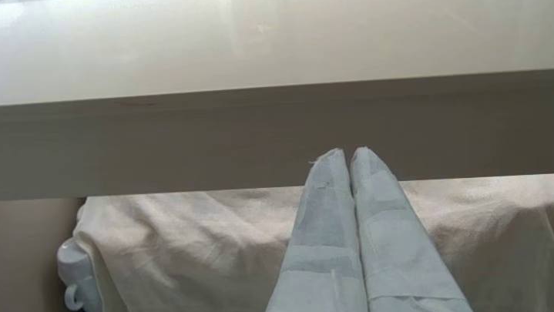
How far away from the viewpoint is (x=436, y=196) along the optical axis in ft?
2.17

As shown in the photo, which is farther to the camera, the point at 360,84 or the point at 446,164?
the point at 446,164

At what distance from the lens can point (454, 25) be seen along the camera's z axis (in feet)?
1.32

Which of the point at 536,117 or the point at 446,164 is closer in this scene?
the point at 536,117

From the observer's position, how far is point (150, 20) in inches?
19.34

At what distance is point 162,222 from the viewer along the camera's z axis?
0.72m

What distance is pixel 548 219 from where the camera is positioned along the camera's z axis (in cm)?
60.3

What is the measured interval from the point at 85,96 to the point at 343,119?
0.19m

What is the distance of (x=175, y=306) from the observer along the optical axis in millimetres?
726

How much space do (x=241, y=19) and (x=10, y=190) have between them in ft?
0.85

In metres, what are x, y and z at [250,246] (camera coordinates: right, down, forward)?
(-0.035, 0.124, 0.689)

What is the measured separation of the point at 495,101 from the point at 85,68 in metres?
0.32

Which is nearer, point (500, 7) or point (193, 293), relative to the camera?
point (500, 7)

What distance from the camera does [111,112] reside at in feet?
1.29

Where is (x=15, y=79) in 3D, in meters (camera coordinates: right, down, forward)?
(-0.214, -0.062, 0.432)

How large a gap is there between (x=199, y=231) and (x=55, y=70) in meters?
0.34

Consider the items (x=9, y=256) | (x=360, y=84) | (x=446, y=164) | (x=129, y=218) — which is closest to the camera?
(x=360, y=84)

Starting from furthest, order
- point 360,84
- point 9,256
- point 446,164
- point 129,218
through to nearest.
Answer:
point 129,218
point 9,256
point 446,164
point 360,84

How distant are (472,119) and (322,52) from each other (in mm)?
124

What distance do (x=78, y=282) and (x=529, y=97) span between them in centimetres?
62.6

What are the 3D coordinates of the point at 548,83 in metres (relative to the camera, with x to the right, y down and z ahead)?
(0.189, -0.050, 0.344)

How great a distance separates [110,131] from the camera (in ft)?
1.33

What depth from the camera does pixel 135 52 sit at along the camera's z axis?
0.44m
